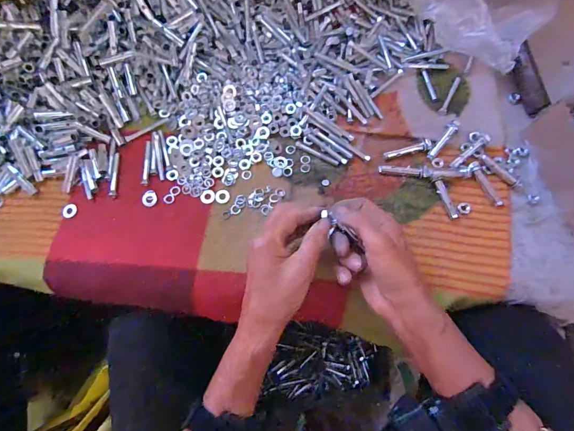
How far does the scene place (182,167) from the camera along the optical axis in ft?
1.349

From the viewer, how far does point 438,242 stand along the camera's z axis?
1.231ft

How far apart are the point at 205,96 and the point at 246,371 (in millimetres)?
321

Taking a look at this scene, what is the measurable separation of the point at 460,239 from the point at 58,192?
1.557ft

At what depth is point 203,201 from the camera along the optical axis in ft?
1.317

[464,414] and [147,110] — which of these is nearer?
[464,414]

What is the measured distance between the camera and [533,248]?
1.192 ft

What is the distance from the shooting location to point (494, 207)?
0.379m

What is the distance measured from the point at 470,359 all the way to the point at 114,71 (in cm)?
49.5

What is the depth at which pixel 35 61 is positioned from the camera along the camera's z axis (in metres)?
0.415

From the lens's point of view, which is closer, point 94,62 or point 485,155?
point 485,155

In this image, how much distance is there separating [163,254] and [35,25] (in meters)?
0.322

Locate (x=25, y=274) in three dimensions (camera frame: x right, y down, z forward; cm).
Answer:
(-29.6, 6.7, 39.1)

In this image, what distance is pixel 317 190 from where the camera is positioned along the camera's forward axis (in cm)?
39.9

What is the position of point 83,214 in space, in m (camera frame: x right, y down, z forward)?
(-0.242, -0.001, 0.407)

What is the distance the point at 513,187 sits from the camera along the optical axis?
385 millimetres

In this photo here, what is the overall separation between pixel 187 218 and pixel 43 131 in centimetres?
21.1

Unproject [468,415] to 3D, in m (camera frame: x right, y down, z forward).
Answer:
(0.147, 0.161, 0.275)

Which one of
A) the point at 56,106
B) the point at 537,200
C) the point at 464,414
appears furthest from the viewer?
the point at 56,106

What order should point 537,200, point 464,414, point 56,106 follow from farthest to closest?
point 56,106 > point 537,200 > point 464,414

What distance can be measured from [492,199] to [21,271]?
0.542 m

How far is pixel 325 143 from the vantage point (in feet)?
1.340

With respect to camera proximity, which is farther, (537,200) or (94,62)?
(94,62)
